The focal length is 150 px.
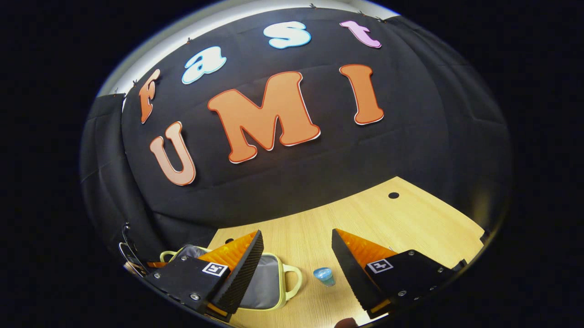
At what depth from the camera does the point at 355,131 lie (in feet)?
1.75

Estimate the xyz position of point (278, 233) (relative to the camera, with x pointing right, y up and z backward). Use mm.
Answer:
(-61, -332, -587)

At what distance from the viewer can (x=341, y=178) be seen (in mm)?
621

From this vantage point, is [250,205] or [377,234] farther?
[250,205]

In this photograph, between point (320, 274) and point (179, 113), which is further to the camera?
point (179, 113)

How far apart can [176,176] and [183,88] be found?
45.9 cm

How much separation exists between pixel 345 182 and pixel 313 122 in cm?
33.6

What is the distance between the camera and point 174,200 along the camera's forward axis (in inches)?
22.09

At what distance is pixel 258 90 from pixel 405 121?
2.230 ft

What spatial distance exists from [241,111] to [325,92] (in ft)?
1.03

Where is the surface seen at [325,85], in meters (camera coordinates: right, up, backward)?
(0.121, 0.344, -0.449)

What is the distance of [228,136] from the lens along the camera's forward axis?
50.0cm

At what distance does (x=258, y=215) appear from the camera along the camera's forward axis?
67.6 centimetres

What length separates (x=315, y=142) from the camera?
539 mm

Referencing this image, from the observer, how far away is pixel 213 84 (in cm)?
41.1

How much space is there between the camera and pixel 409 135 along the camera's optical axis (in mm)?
551

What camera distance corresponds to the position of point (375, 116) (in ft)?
1.67

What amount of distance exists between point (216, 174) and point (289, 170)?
12.25 inches

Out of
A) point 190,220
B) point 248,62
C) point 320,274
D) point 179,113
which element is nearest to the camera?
point 320,274

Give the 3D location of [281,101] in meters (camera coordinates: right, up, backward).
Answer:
(-0.037, 0.266, -0.463)

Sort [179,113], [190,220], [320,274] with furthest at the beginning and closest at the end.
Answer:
[190,220] → [179,113] → [320,274]

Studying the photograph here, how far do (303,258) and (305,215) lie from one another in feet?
0.89

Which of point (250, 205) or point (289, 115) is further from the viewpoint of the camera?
point (250, 205)
